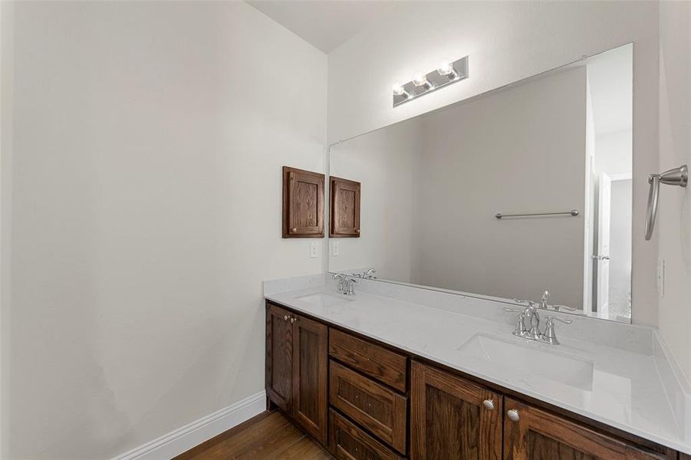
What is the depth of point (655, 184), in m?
0.76
